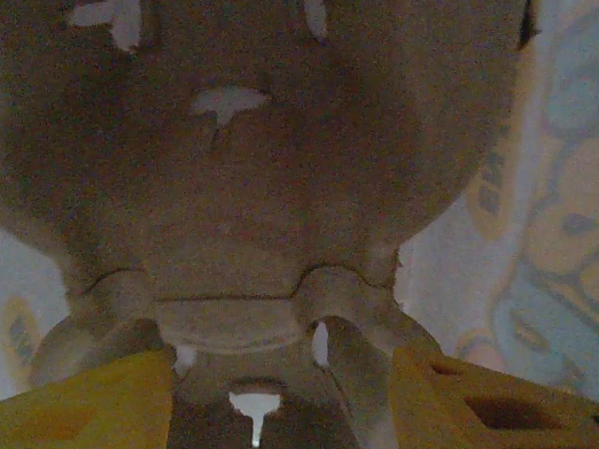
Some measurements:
Of pixel 518,154 and pixel 463,413, the one with the larger depth is pixel 518,154.
From the viewpoint of this photo, pixel 523,211 is 151 millimeters away.
The camera's distance to pixel 537,302 comes out to 166 millimeters.
The camera depth at pixel 217,385 is 167 millimeters.
In camera coordinates, pixel 427,402 has a depth of 75 millimeters.
Pixel 100,371 lies at roughly 79 millimeters from the camera.
The Euclidean distance from pixel 537,302 to pixel 217,385 measures 119 millimeters.
